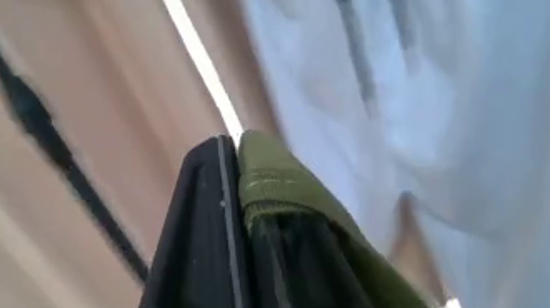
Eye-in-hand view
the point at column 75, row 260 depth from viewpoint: 35.9 in
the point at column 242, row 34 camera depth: 26.9 in
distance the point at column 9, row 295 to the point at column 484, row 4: 37.8 in
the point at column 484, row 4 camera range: 12.0 in
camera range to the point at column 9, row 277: 36.6 in
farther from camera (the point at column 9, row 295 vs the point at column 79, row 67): the point at column 9, row 295
